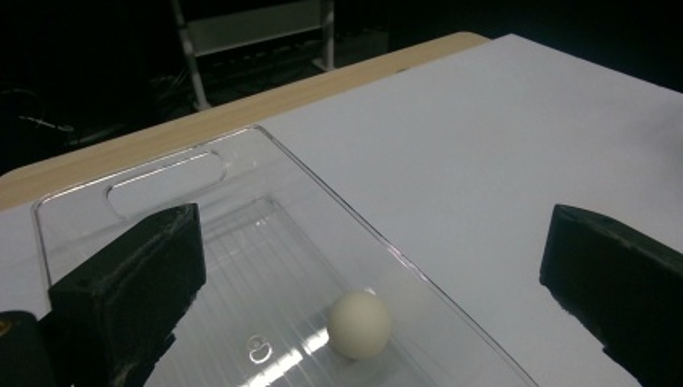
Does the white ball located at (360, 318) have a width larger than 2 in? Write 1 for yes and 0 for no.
0
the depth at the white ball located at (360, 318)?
8 in.
